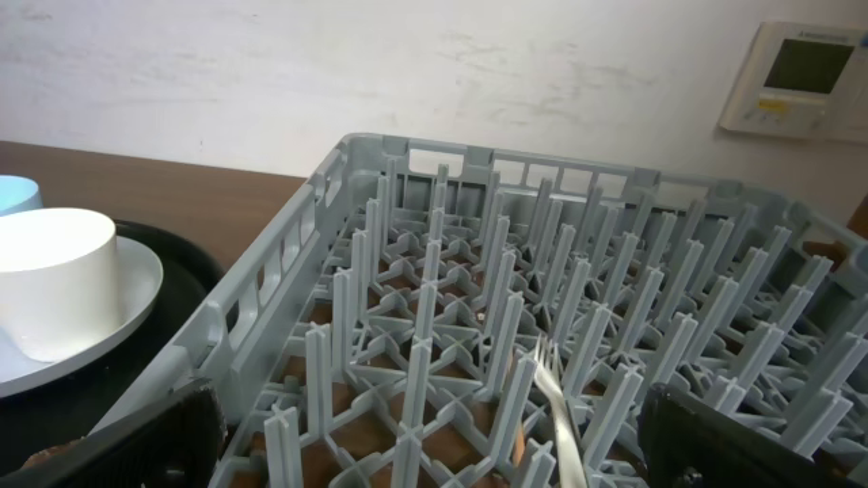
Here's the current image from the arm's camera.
Aligning the TCP with the fork at (547, 357) requires a shift to the right.
Measured at the fingertips, my distance to the plate at (25, 373) is 315 millimeters.
